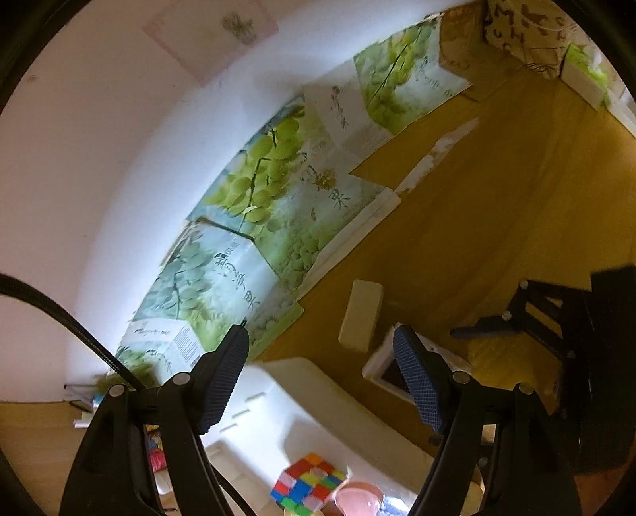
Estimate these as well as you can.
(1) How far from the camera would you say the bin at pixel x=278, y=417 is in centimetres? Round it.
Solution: 24 cm
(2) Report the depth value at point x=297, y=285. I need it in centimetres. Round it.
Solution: 26 cm
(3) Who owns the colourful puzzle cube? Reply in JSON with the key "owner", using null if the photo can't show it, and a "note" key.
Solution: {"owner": null, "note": "The photo can't show who owns the cube."}
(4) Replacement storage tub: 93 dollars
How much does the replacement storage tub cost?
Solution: The replacement storage tub costs 93 dollars.
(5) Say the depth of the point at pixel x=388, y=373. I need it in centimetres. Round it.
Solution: 18 cm
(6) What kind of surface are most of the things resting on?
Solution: A brown wooden surface
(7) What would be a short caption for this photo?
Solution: Robot gripper above a cluttered wooden desk
